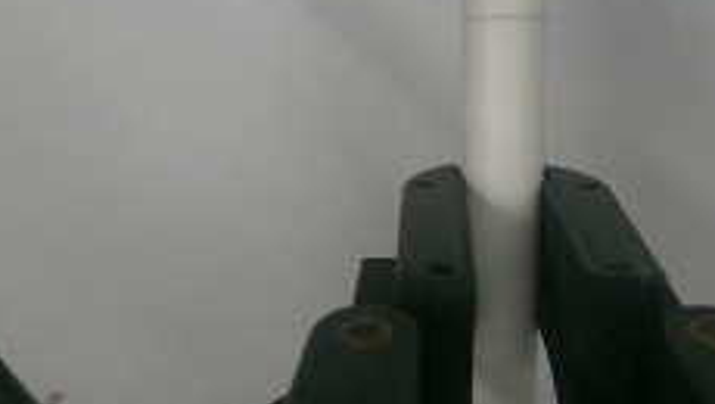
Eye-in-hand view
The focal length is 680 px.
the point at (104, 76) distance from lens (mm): 164
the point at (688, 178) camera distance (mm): 138
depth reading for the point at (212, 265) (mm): 159
